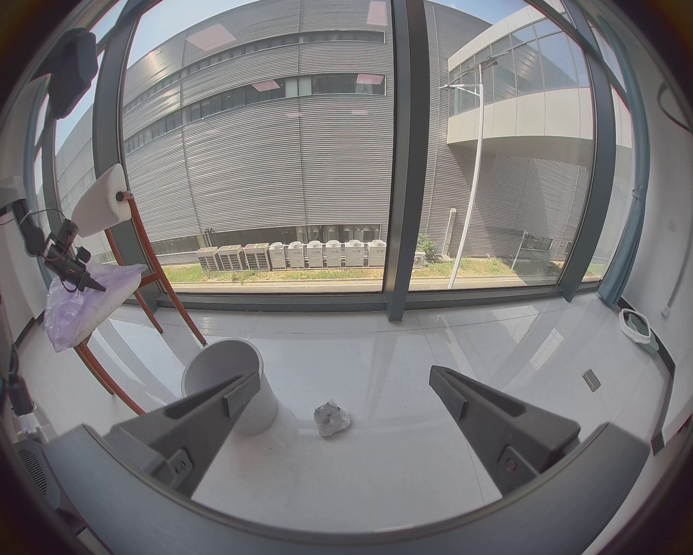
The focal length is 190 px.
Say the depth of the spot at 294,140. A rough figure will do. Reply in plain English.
The spot at 294,140 appears at a camera distance of 0.61 m.
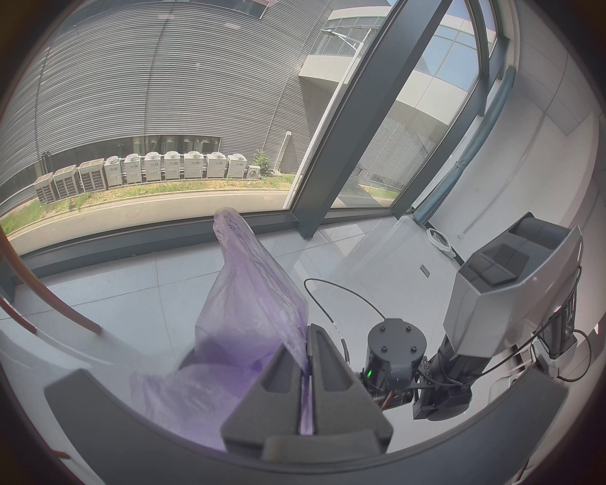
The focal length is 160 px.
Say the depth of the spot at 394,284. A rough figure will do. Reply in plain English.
The spot at 394,284 appears at a camera distance of 0.88 m.
